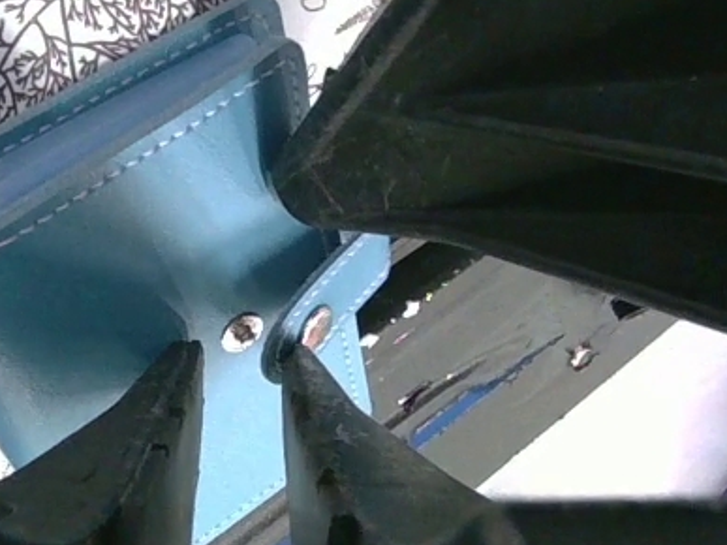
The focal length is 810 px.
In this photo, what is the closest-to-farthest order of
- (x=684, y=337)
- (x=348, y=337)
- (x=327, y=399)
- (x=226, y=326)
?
(x=327, y=399) → (x=226, y=326) → (x=348, y=337) → (x=684, y=337)

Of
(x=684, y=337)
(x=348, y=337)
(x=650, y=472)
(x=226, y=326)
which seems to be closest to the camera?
(x=226, y=326)

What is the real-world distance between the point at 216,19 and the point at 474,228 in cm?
5.3

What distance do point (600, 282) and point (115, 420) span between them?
0.07 meters

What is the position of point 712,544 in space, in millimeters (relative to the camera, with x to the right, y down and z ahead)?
(14, 11, 35)

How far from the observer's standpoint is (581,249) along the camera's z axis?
11.3 centimetres

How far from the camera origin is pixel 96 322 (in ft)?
0.41

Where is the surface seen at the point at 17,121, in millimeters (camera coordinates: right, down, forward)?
(-52, -23, 115)

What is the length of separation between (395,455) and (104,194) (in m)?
0.06

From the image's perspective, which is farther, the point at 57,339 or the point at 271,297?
the point at 271,297

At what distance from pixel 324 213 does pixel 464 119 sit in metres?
0.04

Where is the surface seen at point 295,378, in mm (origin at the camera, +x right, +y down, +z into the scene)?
(-11, 16, 122)

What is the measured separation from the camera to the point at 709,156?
0.288ft

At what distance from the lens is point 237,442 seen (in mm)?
167

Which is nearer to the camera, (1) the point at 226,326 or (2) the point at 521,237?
(2) the point at 521,237

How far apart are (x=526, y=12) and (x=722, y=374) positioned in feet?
1.28

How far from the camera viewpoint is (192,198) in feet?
0.41

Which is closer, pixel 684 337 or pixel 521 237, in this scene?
pixel 521 237

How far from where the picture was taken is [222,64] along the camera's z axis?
0.12 m

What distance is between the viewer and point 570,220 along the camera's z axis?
0.12 metres

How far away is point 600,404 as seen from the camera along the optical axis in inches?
13.72

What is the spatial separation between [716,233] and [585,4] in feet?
0.11

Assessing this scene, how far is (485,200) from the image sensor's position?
12.0 centimetres
